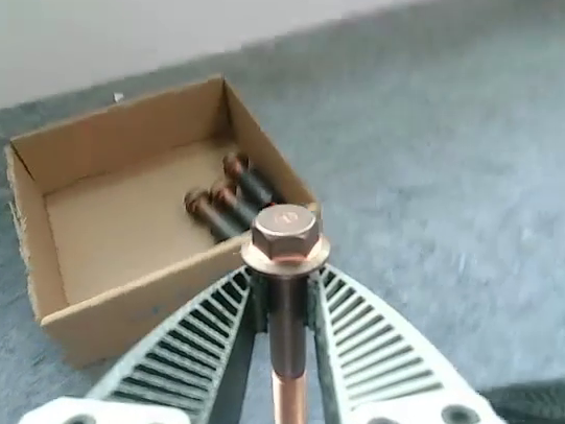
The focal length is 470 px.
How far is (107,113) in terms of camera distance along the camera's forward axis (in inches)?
12.88

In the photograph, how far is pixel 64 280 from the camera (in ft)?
0.973

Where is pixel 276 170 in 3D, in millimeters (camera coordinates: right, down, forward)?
(-4, -27, 310)

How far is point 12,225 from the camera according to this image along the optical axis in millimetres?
334

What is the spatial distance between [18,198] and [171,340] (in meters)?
0.230

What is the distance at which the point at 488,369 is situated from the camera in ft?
0.840

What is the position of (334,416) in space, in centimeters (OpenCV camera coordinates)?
(0.9, 3.6, 8.3)

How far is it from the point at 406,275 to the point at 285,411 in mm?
175

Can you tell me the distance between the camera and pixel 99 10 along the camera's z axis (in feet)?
1.320

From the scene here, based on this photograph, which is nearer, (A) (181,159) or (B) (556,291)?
(B) (556,291)

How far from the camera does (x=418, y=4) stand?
55.2 cm

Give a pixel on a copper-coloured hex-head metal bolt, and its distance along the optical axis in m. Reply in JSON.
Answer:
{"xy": [288, 318], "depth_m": 0.121}

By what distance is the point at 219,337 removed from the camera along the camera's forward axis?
0.100m

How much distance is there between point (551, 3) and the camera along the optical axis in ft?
1.795

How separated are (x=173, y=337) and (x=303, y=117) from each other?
32.7cm

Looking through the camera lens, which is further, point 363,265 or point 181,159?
point 181,159

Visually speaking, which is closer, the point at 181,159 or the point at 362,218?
the point at 362,218

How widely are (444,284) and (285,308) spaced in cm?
20.0
